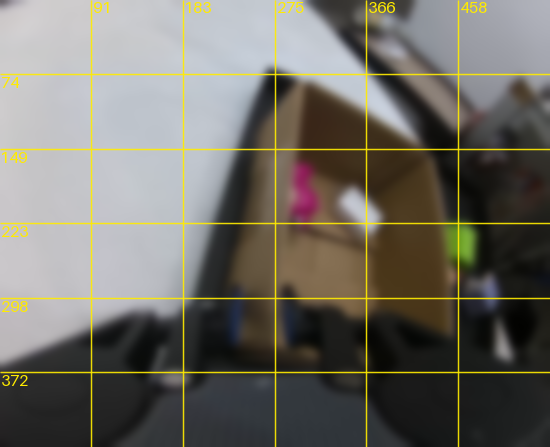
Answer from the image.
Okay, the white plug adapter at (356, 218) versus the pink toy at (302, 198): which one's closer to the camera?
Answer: The pink toy
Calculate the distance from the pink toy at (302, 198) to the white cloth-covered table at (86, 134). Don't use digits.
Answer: Twenty-one centimetres
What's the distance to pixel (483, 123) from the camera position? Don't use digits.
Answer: Forty-four centimetres
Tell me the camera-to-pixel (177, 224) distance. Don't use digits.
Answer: Twenty-four centimetres
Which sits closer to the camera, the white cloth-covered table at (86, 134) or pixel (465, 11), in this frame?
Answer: The white cloth-covered table at (86, 134)
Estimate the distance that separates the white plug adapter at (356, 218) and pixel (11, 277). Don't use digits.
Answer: Thirty-one centimetres
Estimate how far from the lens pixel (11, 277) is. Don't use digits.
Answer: Sixteen centimetres
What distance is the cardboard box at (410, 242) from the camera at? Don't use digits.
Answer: Twenty-six centimetres
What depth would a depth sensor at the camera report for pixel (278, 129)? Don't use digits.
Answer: Twenty-one centimetres
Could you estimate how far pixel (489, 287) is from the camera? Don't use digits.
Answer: Thirty-two centimetres
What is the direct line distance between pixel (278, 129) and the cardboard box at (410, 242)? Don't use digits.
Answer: Sixteen centimetres
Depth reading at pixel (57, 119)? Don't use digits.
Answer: Twenty-two centimetres
